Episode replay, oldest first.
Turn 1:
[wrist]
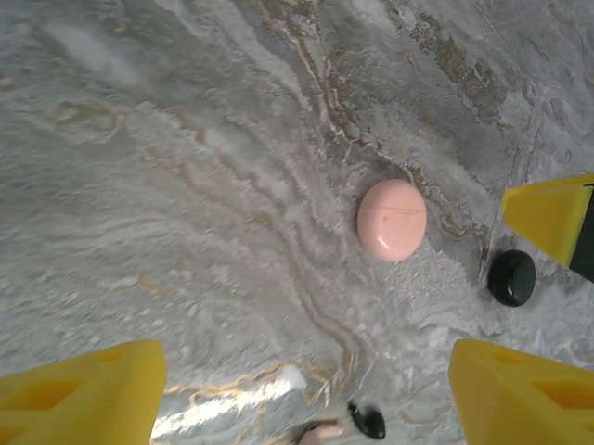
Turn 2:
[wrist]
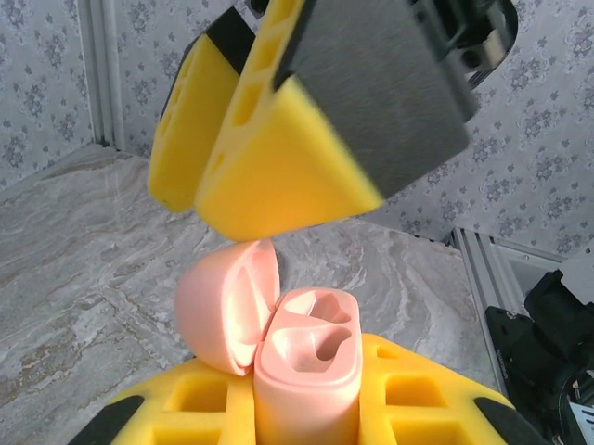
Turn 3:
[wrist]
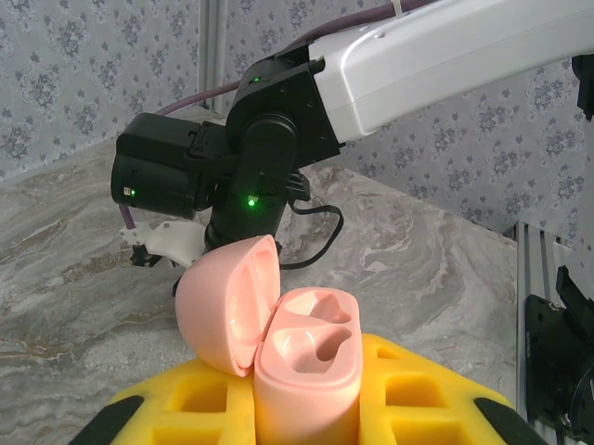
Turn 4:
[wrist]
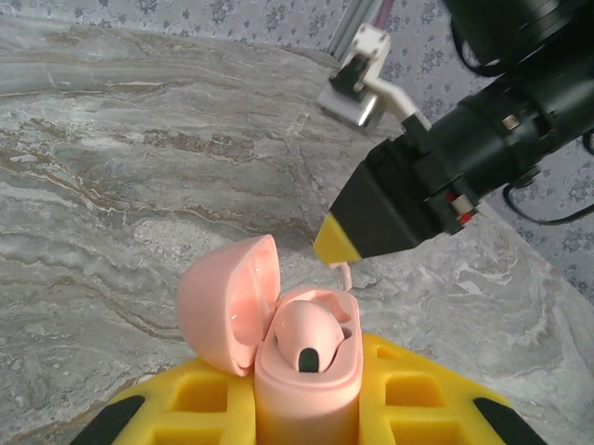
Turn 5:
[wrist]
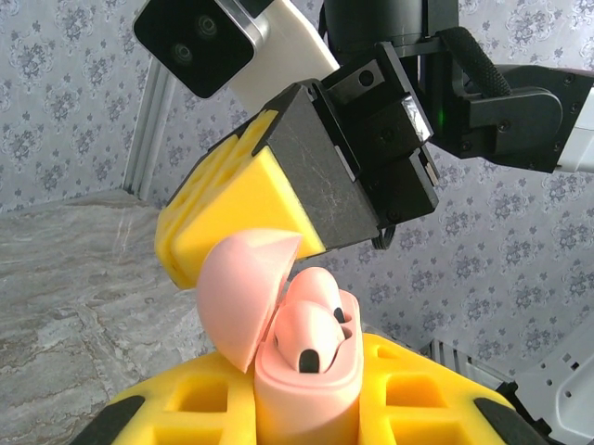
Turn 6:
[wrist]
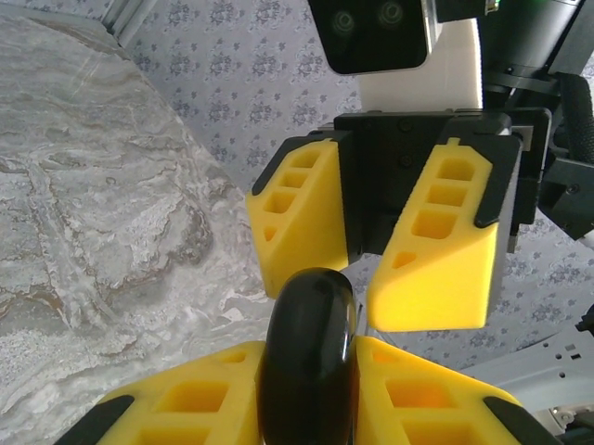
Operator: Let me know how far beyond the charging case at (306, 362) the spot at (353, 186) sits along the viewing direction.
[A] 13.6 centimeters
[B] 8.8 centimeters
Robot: B
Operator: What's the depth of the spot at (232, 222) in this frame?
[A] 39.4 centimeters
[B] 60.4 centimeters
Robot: B
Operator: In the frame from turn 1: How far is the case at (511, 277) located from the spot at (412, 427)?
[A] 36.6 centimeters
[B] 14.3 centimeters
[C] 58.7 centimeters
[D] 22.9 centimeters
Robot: B
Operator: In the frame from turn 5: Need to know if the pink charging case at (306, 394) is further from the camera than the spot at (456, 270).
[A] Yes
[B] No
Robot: B
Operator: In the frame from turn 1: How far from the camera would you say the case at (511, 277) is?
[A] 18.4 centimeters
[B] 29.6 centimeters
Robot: B
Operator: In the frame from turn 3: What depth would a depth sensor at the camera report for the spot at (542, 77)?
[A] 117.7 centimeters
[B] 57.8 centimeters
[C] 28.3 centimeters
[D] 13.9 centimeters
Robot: B
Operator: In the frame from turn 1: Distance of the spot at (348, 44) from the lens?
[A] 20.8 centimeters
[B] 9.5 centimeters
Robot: A
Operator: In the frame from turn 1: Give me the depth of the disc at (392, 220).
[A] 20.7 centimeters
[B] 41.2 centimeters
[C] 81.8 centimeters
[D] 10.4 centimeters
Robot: A
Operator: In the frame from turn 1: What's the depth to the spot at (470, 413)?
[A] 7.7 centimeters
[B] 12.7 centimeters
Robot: A
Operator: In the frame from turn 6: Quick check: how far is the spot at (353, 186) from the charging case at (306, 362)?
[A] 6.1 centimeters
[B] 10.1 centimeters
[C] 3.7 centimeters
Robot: B
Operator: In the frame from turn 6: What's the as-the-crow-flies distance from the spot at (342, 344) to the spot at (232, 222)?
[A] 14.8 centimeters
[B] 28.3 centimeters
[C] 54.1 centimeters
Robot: C
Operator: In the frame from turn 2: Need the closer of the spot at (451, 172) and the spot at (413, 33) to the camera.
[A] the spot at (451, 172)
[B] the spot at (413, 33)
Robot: B
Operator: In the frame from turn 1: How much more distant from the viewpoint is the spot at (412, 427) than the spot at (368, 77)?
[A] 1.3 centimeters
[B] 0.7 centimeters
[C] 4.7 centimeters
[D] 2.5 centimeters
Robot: C
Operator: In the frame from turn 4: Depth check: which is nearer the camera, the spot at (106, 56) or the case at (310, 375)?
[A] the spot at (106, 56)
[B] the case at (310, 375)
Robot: B
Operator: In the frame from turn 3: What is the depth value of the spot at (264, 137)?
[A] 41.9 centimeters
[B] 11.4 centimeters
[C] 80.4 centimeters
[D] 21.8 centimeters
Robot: D
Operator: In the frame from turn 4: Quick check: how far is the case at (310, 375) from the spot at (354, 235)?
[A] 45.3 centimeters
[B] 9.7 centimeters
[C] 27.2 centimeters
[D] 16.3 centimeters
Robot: D
